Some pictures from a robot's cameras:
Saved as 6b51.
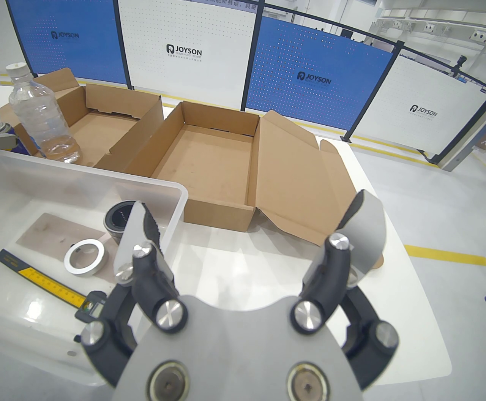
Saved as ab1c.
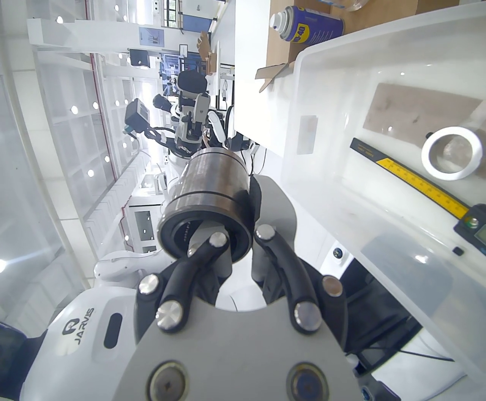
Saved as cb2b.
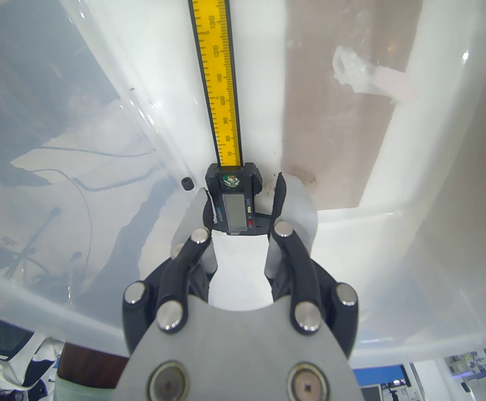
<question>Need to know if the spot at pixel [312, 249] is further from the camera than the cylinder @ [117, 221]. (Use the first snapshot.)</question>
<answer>yes</answer>
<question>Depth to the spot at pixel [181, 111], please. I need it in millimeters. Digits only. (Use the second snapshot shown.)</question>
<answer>363</answer>
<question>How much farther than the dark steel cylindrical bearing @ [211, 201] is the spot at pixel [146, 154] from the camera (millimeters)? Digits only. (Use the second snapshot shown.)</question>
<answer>6262</answer>
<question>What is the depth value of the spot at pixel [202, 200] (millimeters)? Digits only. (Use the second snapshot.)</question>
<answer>100</answer>
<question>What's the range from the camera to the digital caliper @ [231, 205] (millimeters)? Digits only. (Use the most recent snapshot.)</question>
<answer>122</answer>
